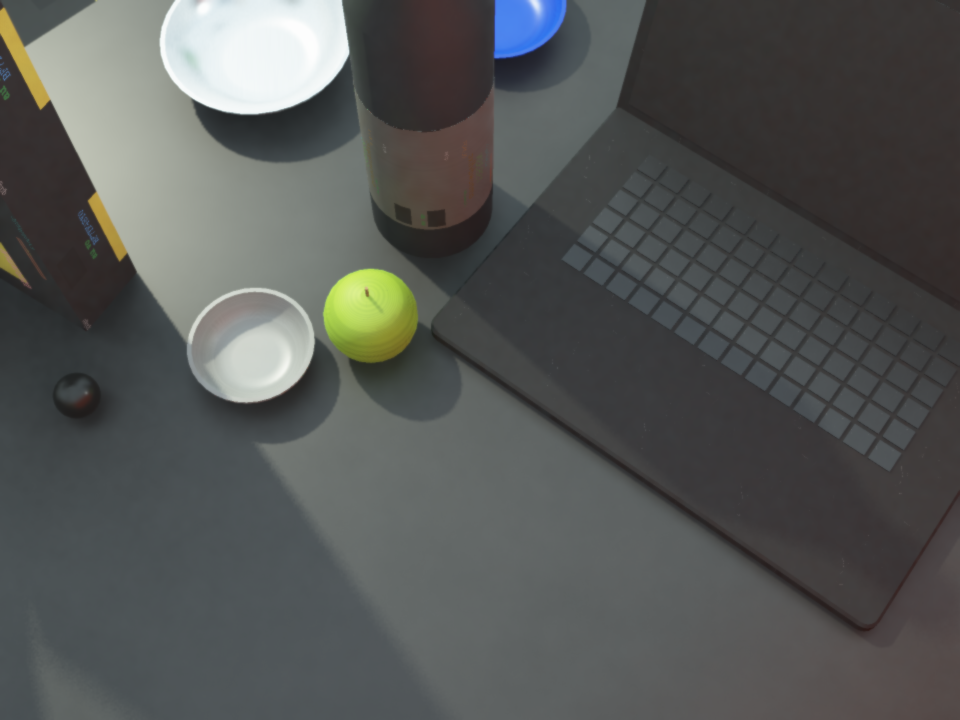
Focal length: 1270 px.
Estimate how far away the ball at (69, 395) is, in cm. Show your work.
Physical size ≈ 3.0 cm
Opposite edges: (53, 395), (100, 395)
Size in pixels = 100 − 53 = 47 px
Distance = focal length × physical size ÷ size in pixels = 1270 × 3.0 ÷ 47 = 81.1 cm
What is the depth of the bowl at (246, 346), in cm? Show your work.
Physical size ≈ 8.5 cm
Opposite edges: (187, 346), (313, 346)
Size in pixels = 313 − 187 = 126 px
Distance = focal length × physical size ÷ size in pixels = 1270 × 8.5 ÷ 126 = 85.7 cm
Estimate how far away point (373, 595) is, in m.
0.808
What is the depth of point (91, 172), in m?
0.944
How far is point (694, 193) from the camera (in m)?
0.920
